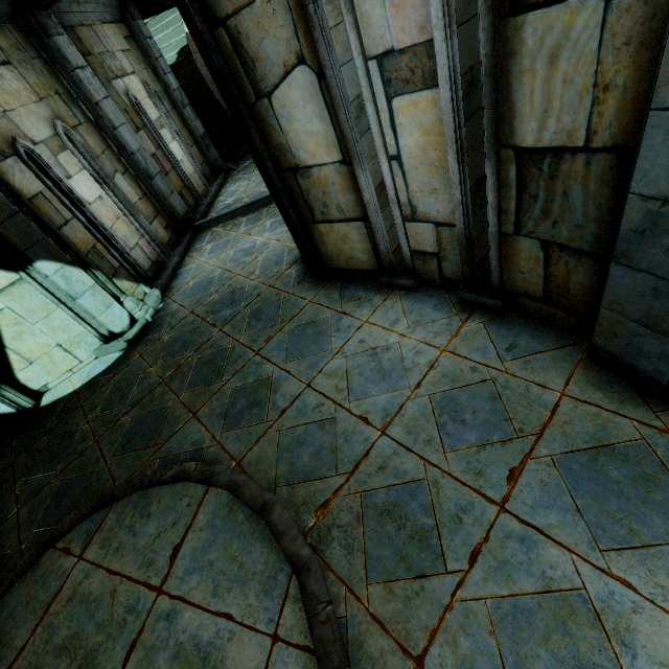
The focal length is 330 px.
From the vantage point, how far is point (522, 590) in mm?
1783

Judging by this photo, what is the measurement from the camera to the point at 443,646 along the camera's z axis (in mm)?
1743

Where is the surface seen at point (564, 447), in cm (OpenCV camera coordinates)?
(149, 73, 216)

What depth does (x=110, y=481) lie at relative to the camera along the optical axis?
3359 mm

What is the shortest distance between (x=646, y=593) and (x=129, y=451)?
418 cm

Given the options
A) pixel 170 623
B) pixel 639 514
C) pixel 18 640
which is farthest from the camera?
pixel 18 640

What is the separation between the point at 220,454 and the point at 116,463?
1.30 m

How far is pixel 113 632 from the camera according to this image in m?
2.37

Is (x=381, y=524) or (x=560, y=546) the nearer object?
(x=560, y=546)

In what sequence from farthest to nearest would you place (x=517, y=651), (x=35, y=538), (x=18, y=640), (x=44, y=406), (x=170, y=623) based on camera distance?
1. (x=44, y=406)
2. (x=35, y=538)
3. (x=18, y=640)
4. (x=170, y=623)
5. (x=517, y=651)

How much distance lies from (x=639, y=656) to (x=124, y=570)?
3.27 meters

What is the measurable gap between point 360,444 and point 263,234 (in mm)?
4704

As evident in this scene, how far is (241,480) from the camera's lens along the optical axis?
280 centimetres

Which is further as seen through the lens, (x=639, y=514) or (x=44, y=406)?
(x=44, y=406)

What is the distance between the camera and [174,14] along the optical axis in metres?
11.6

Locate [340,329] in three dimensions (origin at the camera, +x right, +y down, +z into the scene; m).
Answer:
(0.06, -0.05, 3.69)

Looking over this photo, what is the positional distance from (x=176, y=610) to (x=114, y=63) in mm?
9381

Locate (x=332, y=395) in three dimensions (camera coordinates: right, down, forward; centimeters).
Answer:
(-1, 57, 311)

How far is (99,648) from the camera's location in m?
2.33

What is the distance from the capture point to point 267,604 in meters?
2.15

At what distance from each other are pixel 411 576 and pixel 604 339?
1.98m

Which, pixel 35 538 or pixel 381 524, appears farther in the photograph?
pixel 35 538

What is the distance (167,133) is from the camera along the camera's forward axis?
8070 mm
